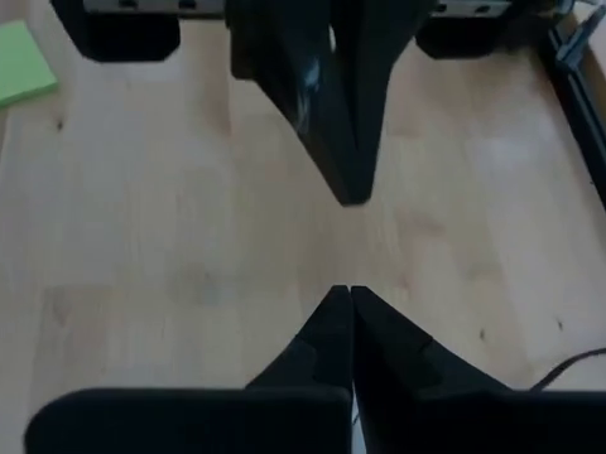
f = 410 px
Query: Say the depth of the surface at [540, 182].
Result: Close to 38.2 cm.
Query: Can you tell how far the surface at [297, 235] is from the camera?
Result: Somewhere near 32.0 cm.
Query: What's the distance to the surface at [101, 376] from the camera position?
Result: That's 26.0 cm.
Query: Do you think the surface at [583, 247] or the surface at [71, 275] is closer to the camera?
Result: The surface at [71, 275] is closer.
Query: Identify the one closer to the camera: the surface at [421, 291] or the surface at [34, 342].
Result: I'd say the surface at [34, 342].
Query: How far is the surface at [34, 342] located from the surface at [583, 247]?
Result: Around 43.7 cm, point to point.
